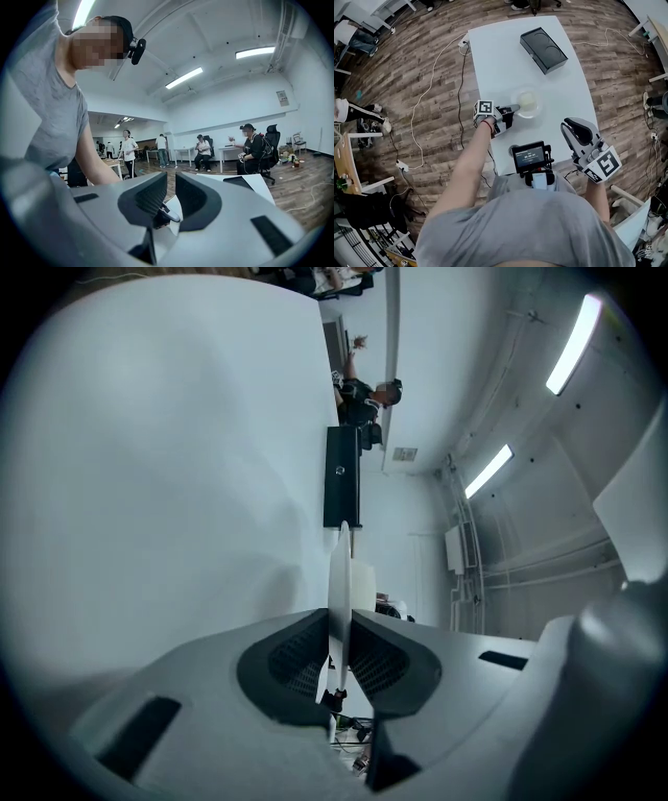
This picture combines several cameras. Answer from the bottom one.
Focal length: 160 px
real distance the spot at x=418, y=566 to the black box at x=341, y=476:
3.45 meters.
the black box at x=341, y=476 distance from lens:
0.32 meters.
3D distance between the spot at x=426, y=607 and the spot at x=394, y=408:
3.96 meters.
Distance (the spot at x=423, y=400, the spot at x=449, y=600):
3.95 meters.
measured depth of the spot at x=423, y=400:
2.04 meters.
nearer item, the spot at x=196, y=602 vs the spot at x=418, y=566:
The spot at x=196, y=602.
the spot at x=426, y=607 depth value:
2.85 meters.
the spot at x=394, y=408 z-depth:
2.32 meters.
